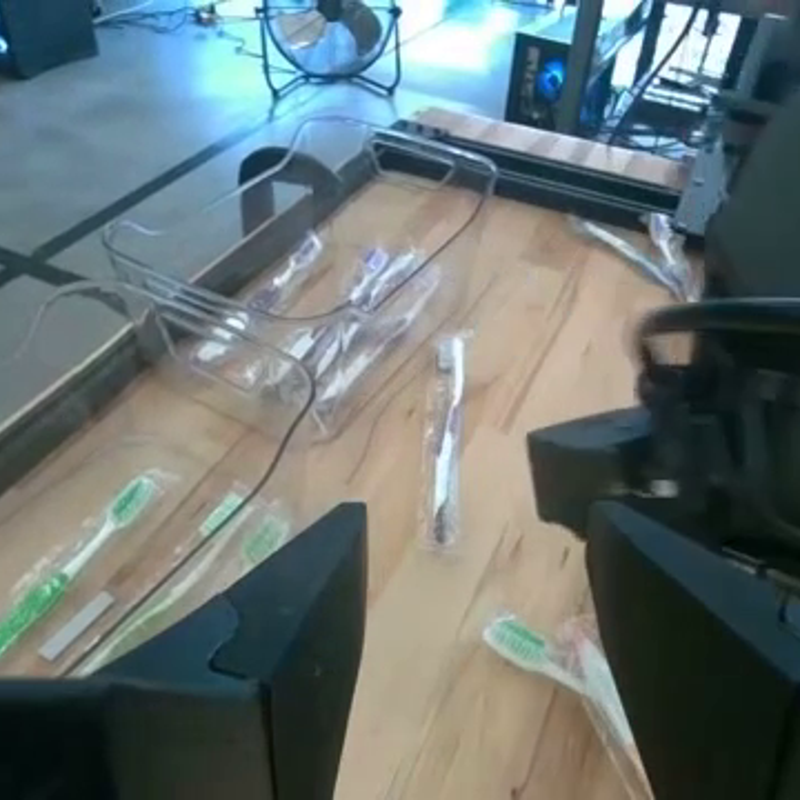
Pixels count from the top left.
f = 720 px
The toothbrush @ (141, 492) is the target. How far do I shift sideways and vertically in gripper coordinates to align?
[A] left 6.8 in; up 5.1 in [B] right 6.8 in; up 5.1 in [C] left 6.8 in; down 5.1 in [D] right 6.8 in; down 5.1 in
C
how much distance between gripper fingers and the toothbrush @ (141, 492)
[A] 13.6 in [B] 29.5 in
A
